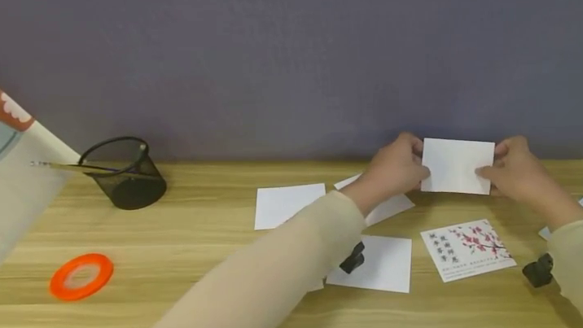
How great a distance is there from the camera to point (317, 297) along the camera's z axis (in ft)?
1.606

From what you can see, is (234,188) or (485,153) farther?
(234,188)

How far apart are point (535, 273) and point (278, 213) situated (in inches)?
14.55

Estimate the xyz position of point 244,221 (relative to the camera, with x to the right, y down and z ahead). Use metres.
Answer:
(-0.069, 0.098, 0.608)

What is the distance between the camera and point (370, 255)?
1.729 feet

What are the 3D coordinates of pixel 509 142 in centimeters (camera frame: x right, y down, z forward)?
(32.1, -3.5, 51.5)

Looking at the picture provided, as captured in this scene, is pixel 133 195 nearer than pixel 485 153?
No

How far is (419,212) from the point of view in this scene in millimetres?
572

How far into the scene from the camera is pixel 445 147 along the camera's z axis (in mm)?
544

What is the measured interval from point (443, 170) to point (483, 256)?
15.0 centimetres

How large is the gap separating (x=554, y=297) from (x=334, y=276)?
28.7cm

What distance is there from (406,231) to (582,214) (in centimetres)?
23.9

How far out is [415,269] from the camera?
499 millimetres

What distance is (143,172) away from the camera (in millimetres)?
655

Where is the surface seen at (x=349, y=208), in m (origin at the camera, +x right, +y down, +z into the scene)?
(0.063, 0.054, 0.412)

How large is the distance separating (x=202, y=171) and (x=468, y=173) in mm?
444

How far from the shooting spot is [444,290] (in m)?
0.467

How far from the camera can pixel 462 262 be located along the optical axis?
494 mm

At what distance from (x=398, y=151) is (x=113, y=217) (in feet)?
1.463

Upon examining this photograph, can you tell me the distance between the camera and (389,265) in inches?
19.98
